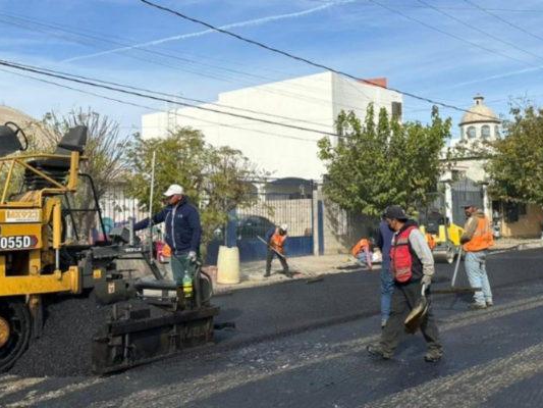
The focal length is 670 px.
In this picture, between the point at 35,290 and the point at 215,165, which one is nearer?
the point at 35,290

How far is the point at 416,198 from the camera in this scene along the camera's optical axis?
22583 mm

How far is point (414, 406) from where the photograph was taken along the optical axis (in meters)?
4.97

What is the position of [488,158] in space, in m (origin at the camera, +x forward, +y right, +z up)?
(31.46, 10.27, 2.15)

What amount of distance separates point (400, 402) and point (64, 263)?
3.72 meters

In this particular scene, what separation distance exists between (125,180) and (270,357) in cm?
917

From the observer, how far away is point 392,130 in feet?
70.9

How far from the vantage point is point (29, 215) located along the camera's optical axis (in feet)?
21.2

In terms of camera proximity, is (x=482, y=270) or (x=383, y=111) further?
(x=383, y=111)

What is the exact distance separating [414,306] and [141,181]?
30.7 feet

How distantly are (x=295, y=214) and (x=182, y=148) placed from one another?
762 cm

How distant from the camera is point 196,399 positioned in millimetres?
5348

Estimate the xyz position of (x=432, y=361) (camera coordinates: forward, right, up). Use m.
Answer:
(6.34, 1.53, -1.50)

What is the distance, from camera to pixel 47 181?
7005 mm

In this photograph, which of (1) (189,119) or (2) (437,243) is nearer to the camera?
(2) (437,243)

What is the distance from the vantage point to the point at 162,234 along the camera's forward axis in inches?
599

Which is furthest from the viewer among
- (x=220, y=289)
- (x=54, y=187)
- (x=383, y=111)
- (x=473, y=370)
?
(x=383, y=111)

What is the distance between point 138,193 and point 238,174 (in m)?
2.41

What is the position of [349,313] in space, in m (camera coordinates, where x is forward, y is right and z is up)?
(9.53, 1.12, -1.56)

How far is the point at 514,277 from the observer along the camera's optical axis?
13678 millimetres

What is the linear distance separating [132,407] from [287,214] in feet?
52.7

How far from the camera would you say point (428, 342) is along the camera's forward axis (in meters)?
6.45

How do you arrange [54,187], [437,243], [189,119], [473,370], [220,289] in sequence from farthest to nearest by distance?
[189,119], [437,243], [220,289], [54,187], [473,370]
